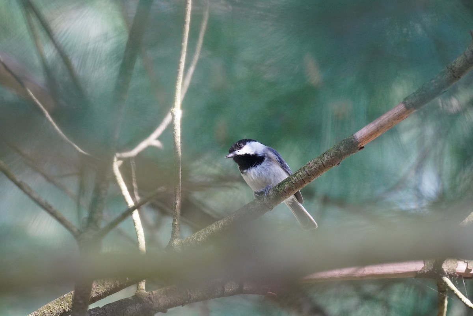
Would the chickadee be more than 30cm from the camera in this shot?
yes
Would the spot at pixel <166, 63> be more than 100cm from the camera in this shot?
no
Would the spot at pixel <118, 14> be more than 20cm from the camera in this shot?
yes
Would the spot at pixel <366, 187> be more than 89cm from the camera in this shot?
no
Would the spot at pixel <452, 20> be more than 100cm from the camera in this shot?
no
